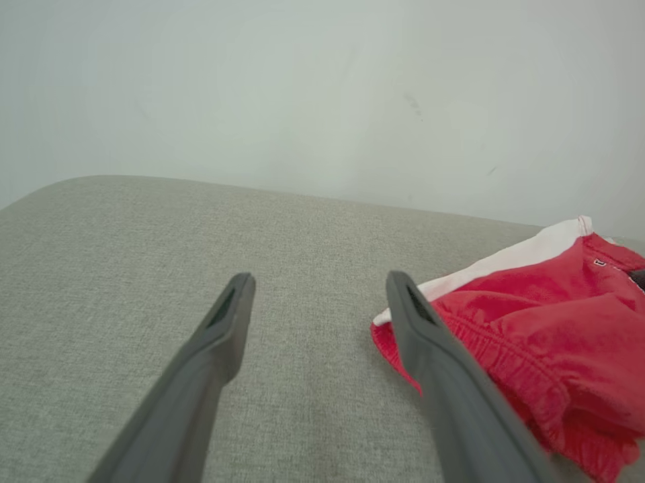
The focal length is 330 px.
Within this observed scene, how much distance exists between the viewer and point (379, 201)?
605 millimetres

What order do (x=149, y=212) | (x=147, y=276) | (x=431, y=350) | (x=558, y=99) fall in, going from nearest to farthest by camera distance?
(x=431, y=350) → (x=147, y=276) → (x=149, y=212) → (x=558, y=99)

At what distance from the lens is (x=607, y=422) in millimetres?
145

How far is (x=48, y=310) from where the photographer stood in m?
0.20

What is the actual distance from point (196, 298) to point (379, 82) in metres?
0.43

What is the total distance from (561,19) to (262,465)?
62.2 centimetres

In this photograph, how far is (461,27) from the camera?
18.22 inches

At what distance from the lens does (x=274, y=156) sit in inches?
22.44

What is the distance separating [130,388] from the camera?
6.44 inches

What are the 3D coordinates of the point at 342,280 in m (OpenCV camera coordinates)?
(0.015, 0.030, 0.247)

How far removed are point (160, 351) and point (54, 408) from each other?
2.17 inches

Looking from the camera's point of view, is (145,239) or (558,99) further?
(558,99)

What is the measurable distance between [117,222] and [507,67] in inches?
21.58

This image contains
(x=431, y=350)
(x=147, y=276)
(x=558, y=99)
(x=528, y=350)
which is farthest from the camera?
(x=558, y=99)

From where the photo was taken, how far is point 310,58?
1.608 ft

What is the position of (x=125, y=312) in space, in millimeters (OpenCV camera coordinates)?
(-126, 45, 203)

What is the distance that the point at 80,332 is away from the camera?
0.19 metres

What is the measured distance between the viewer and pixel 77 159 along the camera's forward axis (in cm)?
58.5

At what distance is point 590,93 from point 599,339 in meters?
0.51

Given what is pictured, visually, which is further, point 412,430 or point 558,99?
point 558,99

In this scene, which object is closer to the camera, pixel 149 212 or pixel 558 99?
pixel 149 212

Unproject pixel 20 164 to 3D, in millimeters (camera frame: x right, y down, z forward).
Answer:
(-575, -148, 594)

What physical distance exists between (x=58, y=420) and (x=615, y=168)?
775 millimetres
